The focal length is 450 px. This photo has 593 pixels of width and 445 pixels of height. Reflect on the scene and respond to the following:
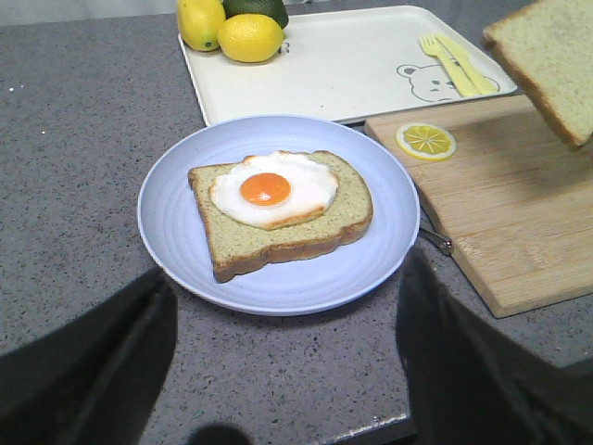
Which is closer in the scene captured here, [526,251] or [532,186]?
[526,251]

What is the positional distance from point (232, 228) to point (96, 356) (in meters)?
0.27

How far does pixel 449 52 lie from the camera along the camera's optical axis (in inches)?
24.61

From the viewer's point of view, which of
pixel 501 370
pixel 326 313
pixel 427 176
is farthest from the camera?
pixel 427 176

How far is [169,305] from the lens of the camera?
0.10 m

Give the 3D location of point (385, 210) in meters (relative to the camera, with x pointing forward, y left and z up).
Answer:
(0.385, -0.075, -0.008)

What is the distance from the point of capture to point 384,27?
0.68 metres

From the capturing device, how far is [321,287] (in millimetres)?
332

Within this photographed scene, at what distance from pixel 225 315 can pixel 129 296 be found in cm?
23.3

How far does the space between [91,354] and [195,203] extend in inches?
12.53

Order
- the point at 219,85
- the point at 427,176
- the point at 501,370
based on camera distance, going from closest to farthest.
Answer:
1. the point at 501,370
2. the point at 427,176
3. the point at 219,85

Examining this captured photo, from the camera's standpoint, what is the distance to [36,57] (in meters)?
0.57

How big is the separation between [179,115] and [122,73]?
119 mm

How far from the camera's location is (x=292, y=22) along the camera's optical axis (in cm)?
67.5

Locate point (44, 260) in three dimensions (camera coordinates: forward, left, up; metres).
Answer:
(0.346, 0.191, -0.044)

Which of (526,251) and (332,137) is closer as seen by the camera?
(526,251)

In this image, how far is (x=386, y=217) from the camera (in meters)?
0.38

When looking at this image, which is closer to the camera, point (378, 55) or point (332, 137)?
point (332, 137)

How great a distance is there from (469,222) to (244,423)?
0.788 feet

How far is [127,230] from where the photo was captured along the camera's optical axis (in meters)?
0.37

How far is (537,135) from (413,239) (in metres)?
0.24

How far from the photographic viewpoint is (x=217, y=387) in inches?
11.02

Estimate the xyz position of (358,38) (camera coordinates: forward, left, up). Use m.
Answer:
(0.649, -0.087, 0.232)
